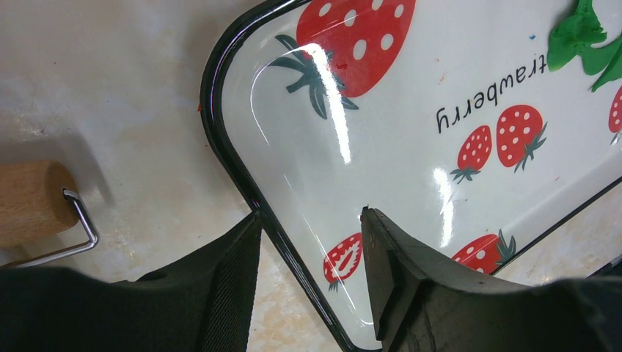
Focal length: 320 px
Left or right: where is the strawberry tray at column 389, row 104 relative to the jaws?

Right

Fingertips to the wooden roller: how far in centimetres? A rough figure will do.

~10cm

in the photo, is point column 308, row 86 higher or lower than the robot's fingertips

Higher

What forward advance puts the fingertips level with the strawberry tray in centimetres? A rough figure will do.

~6cm

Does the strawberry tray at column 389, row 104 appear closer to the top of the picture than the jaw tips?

Yes

